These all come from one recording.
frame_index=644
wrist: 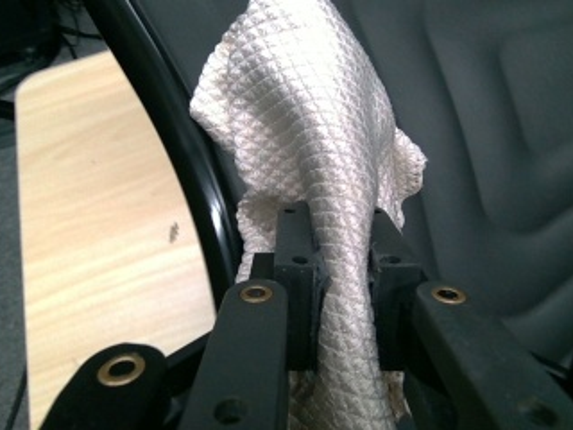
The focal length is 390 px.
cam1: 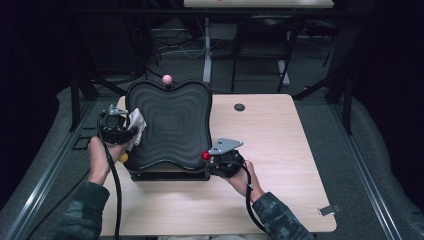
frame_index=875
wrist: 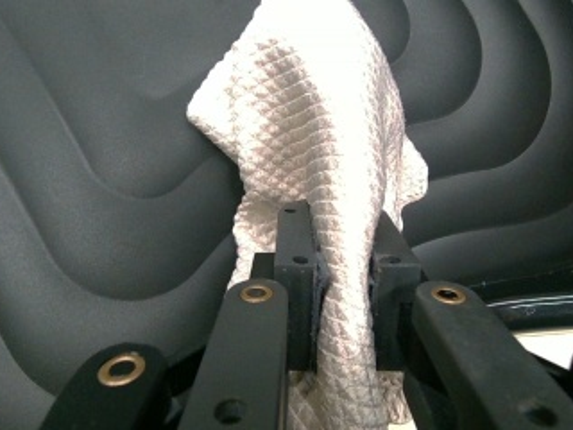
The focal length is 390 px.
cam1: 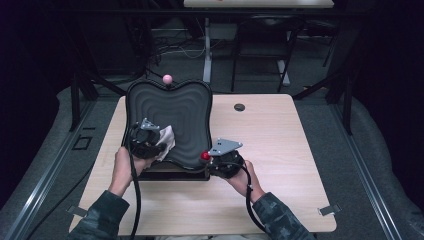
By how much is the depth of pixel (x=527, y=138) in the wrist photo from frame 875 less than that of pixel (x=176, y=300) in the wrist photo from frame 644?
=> 0.115 m
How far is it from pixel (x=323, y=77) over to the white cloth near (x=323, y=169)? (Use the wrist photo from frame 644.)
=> approximately 0.024 m
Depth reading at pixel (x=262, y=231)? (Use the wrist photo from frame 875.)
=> approximately 0.123 m
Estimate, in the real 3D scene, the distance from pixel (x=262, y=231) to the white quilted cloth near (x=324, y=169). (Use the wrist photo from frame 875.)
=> approximately 0.039 m
